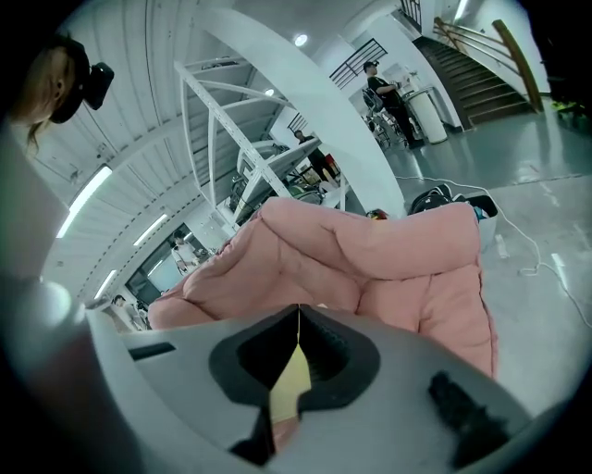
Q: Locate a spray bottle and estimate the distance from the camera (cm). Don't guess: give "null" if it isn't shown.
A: null
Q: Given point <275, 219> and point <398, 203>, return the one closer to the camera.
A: Point <275, 219>
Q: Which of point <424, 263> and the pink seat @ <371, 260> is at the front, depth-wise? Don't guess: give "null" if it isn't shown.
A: Point <424, 263>
